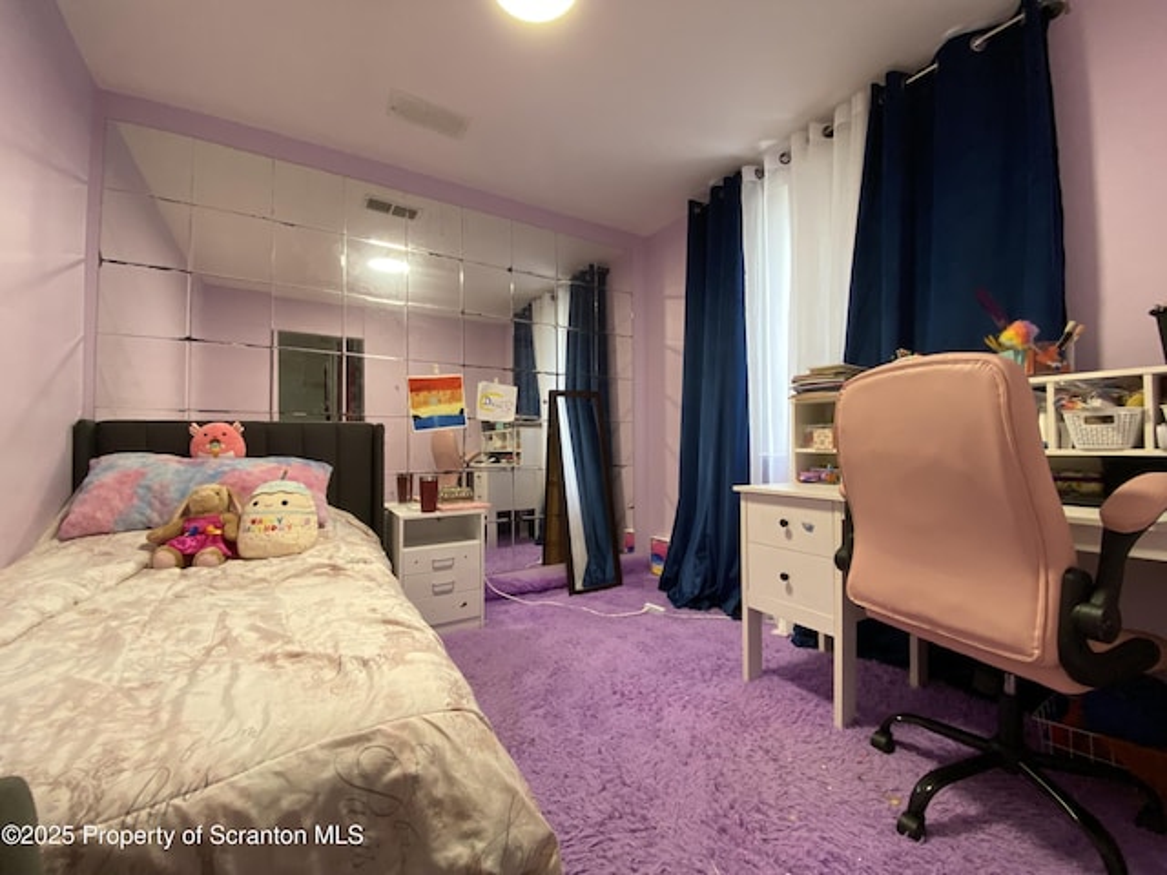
Q1. How far would I have to move to get from the white woven basket at pixel 1104,427 to the pink pillow at pixel 170,485 in a straight line? A rough figure will do.
A1. About 2.4 m.

Q2. how far away is the pink pillow from the camera in this shot
A rough figure will do.
A2. About 1.7 m.

Q3. farther from camera: the white woven basket than the point at 960,53?
A3. Nope.

Q4. Find the distance between the point at 761,254 and the camera. A rough figure will do.
A4. About 2.4 m.

